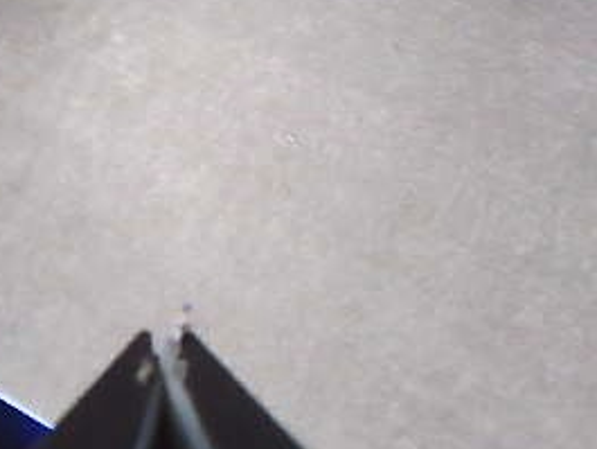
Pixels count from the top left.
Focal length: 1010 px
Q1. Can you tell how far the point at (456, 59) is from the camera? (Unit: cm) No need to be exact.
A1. Its depth is about 41 cm.

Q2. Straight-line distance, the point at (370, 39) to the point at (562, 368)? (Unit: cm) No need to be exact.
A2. Estimated: 14 cm.

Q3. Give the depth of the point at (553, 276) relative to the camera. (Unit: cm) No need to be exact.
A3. Approximately 39 cm.

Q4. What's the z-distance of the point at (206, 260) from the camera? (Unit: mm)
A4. The camera is 410 mm from the point at (206, 260).

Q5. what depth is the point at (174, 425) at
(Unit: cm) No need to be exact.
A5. 11 cm.

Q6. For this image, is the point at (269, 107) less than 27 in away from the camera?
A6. yes

